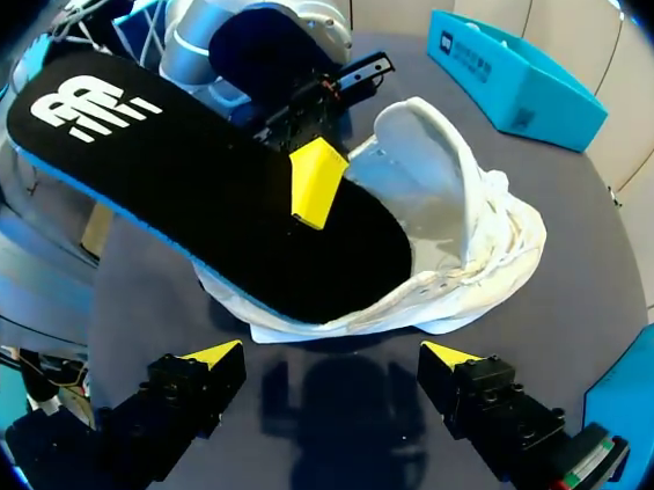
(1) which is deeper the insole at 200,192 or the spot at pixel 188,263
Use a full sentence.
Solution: Of the insole at 200,192 and the spot at pixel 188,263, the camera is farther from the spot at pixel 188,263.
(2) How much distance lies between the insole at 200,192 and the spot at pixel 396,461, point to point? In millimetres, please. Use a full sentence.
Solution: The distance from the insole at 200,192 to the spot at pixel 396,461 is 231 mm.
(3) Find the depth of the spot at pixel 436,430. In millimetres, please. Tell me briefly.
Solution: The depth of the spot at pixel 436,430 is 146 mm.
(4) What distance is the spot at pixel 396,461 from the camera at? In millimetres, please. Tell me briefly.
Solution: The spot at pixel 396,461 sits 137 mm from the camera.
